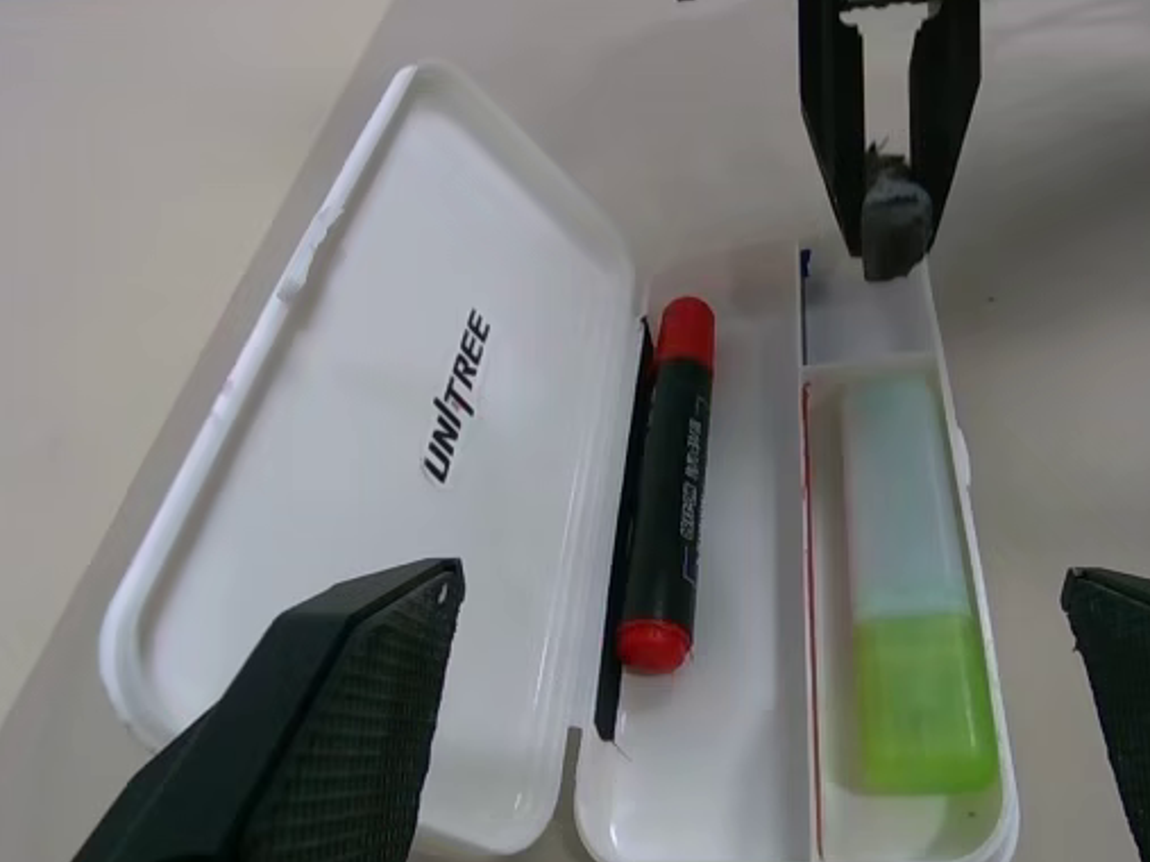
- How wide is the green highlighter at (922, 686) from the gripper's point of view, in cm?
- about 2.7 cm
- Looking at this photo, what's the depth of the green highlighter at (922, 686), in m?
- about 0.197 m
